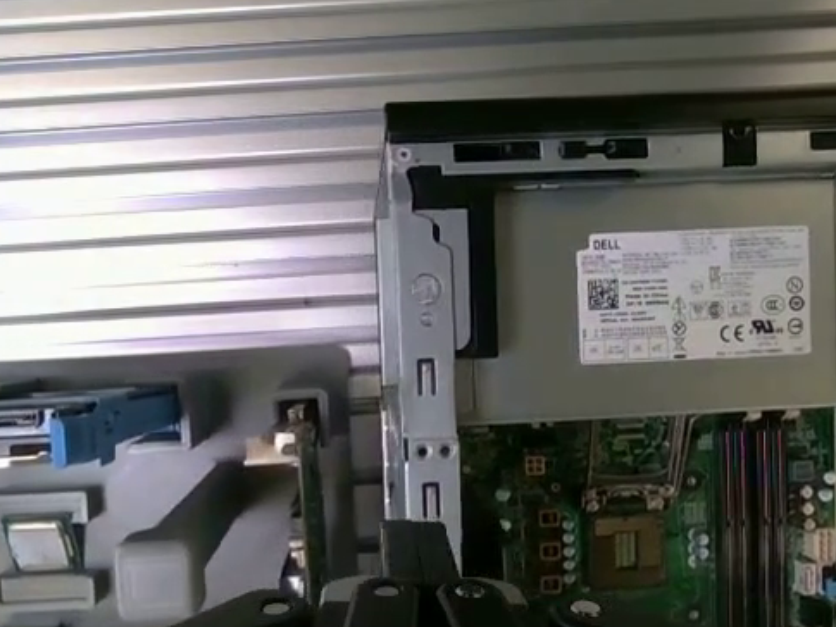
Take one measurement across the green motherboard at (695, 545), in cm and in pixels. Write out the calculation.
Real size ~ 17.7 cm
Opposite edges: (502, 554), (832, 539)
Size in the image = sqrt((832 - 502)**2 + (554 - 539)**2) = 330 px
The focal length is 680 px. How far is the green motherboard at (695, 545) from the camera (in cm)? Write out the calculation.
Depth = focal length * real size / size in the image = 680 * 17.7 / 330 = 36.5 cm
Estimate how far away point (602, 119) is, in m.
0.210
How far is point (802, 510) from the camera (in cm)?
36.4
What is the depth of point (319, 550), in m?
0.319
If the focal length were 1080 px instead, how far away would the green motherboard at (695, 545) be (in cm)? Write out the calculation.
Depth = focal length * real size / size in the image = 1080 * 17.7 / 330 = 57.9 cm
